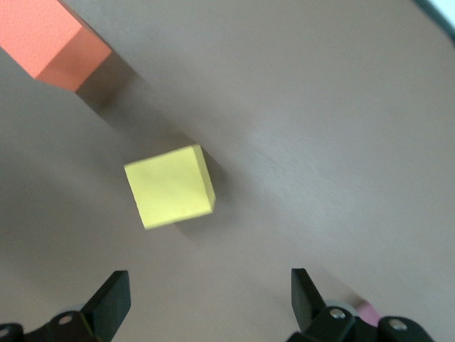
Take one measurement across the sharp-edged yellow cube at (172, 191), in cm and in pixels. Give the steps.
Physical span ≈ 6.0 cm
Edge pixels: (161, 154), (181, 220)
Apparent span = √((181 − 161)² + (220 − 154)²) = 69 px
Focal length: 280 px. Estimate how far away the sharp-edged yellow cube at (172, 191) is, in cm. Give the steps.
Depth = focal length × physical span ÷ apparent span = 280 × 6.0 ÷ 69 = 24.3 cm
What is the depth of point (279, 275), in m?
0.312
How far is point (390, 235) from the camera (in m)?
0.308
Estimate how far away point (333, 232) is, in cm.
30.7
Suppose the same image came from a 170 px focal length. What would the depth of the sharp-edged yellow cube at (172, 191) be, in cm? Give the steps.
Depth = focal length × physical span ÷ apparent span = 170 × 6.0 ÷ 69 = 14.8 cm
